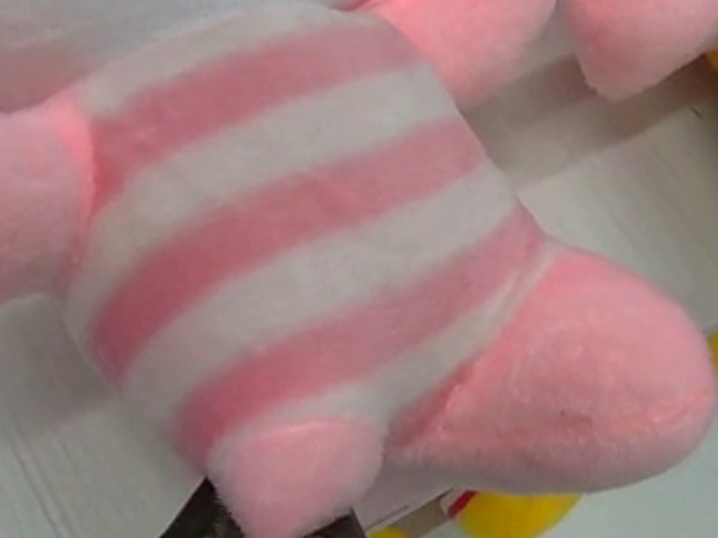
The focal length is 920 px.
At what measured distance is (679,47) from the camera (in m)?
0.201

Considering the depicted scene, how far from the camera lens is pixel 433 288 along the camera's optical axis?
13.2cm

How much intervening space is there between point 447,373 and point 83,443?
0.076 m

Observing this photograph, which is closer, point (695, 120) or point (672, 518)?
point (695, 120)

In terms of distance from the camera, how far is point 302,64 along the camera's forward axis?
0.442 feet

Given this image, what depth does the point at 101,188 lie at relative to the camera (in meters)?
0.129

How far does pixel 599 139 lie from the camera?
227 mm

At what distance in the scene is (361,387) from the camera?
0.127m

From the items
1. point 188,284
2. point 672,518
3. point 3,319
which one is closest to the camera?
point 188,284

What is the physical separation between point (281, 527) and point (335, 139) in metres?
0.056

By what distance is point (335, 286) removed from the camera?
0.127 metres

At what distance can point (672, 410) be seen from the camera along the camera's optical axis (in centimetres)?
13.2

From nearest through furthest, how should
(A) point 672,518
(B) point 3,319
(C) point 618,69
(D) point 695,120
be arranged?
(B) point 3,319 < (C) point 618,69 < (D) point 695,120 < (A) point 672,518

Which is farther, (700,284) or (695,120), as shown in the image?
(695,120)

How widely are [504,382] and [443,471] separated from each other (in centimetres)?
1.9

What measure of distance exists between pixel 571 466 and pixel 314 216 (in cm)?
5.3

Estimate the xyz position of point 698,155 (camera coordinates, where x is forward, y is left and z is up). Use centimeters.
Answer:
(23.2, -8.3, 2.7)

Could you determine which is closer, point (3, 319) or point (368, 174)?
point (368, 174)

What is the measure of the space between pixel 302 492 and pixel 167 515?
6.0 centimetres

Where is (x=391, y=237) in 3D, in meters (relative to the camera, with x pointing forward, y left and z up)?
(0.131, -0.004, 0.004)

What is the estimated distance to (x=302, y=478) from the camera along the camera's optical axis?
116 mm

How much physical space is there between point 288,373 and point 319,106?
0.038 meters

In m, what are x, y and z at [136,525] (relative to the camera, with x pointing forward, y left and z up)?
(0.165, 0.042, -0.048)
